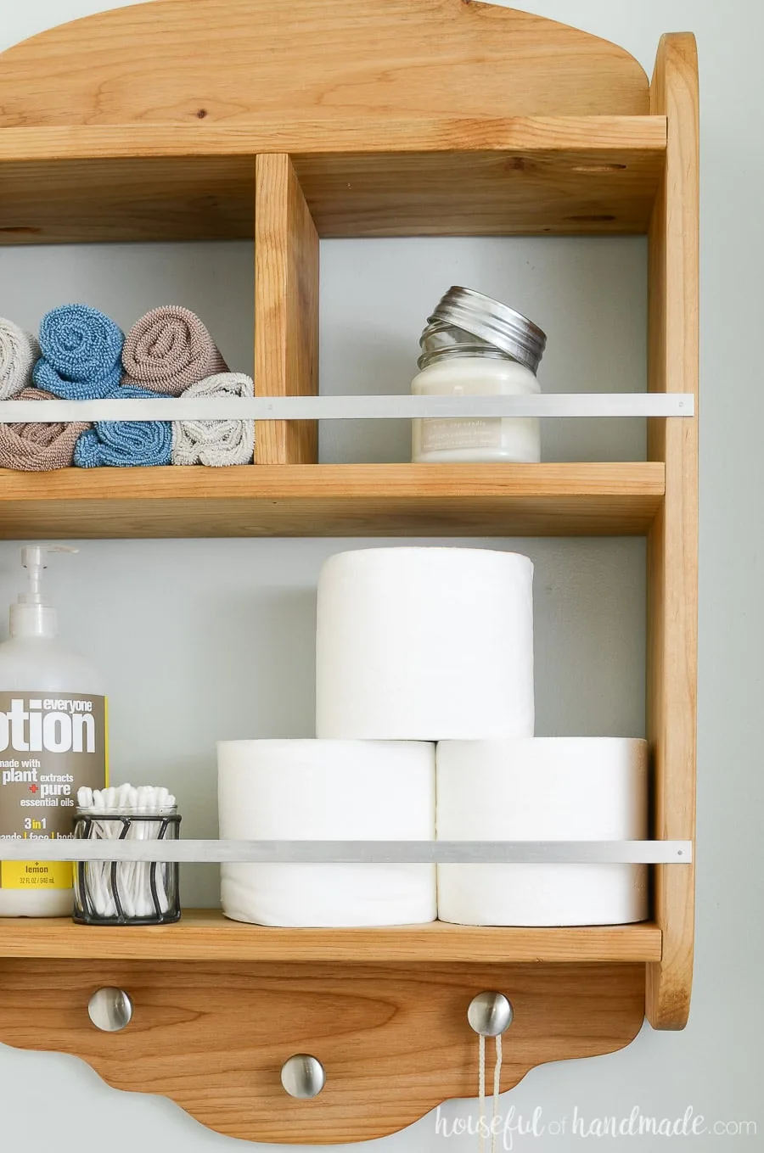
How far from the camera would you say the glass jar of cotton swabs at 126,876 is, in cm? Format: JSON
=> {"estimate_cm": 106.5}
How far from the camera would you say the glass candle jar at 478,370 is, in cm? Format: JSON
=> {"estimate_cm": 108.8}
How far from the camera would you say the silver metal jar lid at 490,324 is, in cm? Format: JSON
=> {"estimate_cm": 108.9}
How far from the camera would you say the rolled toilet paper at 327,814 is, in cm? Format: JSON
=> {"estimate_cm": 104.6}
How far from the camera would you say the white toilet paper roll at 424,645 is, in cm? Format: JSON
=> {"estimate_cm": 104.6}
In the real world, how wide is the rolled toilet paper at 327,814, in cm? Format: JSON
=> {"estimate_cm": 11.7}
